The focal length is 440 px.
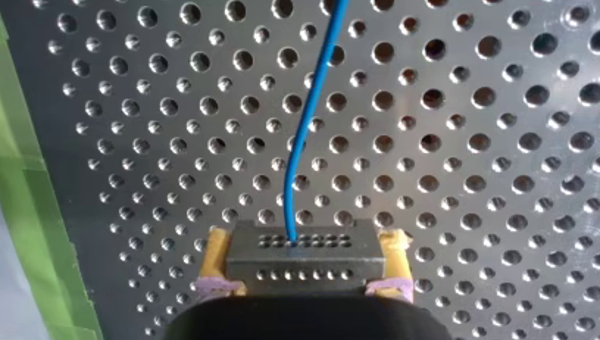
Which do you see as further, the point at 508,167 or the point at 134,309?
the point at 134,309

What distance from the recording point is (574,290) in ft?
0.699

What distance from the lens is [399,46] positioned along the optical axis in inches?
6.98

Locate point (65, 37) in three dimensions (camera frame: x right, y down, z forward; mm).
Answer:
(-103, -58, 197)

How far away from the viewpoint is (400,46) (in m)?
0.177

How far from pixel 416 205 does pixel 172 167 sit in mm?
121

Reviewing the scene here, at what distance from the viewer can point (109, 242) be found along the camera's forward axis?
0.817 feet

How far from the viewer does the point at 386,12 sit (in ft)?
0.564

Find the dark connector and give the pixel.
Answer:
(311, 273)

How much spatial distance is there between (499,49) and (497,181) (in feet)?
0.189

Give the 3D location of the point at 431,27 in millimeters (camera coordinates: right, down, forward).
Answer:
(50, -54, 171)

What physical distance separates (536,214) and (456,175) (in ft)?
0.132

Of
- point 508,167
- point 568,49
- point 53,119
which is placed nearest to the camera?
point 568,49

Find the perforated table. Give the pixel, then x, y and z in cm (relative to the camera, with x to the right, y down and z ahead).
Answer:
[502, 142], at (8.5, -1.2, 18.8)

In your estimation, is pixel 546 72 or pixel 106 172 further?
pixel 106 172

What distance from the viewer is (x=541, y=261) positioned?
21.0 centimetres

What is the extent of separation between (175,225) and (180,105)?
71 millimetres

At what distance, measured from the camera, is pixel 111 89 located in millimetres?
207

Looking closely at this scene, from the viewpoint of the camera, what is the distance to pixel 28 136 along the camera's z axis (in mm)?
225
